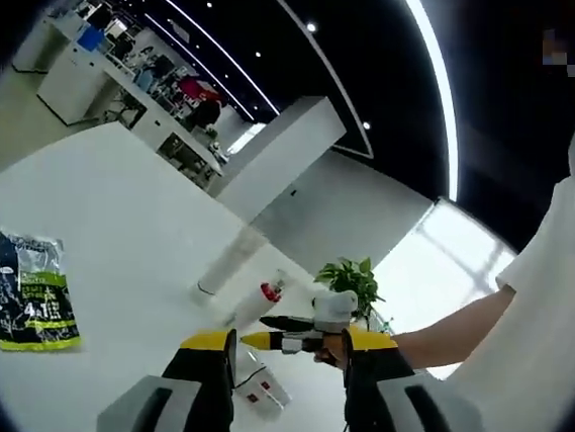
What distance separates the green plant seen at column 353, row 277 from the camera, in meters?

1.061 meters

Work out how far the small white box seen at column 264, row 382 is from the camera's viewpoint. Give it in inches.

11.1 inches

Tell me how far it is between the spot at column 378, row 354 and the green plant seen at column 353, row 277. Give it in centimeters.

107.1 centimeters

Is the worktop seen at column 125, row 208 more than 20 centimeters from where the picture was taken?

yes

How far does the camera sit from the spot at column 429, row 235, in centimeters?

231.2 centimeters

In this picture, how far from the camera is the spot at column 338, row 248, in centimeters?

290.9 centimeters

